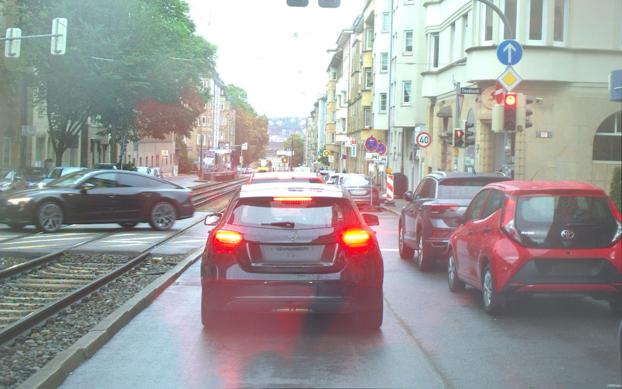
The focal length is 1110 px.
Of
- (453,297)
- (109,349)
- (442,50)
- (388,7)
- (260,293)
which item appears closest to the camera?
(109,349)

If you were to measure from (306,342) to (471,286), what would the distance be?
4.44 metres

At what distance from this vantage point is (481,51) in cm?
3800

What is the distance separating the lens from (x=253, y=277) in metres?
10.3

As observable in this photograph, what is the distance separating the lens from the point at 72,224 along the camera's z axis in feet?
81.8

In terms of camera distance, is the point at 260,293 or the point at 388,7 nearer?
the point at 260,293

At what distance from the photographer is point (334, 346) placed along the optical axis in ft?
33.6

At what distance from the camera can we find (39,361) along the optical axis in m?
8.88

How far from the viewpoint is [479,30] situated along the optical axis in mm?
42328

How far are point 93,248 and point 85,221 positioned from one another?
5.08 meters

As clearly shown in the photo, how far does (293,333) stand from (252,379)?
7.00ft

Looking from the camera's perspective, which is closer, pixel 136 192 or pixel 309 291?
pixel 309 291

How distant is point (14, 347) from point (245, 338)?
6.92 feet

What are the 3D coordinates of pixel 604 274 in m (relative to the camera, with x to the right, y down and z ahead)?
(3.12, 0.87, 11.71)

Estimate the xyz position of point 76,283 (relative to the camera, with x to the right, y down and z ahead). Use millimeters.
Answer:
(-3336, 1329, 15910)

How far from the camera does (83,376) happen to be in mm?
8397

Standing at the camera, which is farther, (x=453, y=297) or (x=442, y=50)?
(x=442, y=50)

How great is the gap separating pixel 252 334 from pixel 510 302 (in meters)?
3.05

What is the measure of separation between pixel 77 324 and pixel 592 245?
544 cm

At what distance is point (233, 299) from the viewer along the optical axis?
34.0ft

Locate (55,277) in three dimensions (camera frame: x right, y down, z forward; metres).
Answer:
(-3.84, 1.30, 16.81)

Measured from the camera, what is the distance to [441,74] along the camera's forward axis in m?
51.0

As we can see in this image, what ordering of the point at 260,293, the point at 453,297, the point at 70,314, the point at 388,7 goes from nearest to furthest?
the point at 260,293
the point at 70,314
the point at 453,297
the point at 388,7
